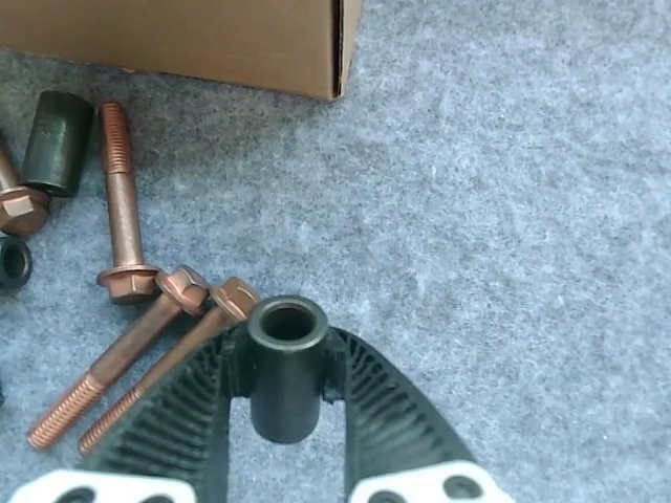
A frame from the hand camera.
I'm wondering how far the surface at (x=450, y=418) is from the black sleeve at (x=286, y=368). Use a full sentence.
From the black sleeve at (x=286, y=368) to the surface at (x=450, y=418) it is 0.076 m.
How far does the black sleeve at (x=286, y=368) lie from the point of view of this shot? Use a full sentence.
The black sleeve at (x=286, y=368) appears at a camera distance of 0.106 m.
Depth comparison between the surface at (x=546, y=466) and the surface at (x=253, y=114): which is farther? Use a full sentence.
Between the surface at (x=546, y=466) and the surface at (x=253, y=114), the object deeper in the scene is the surface at (x=253, y=114).
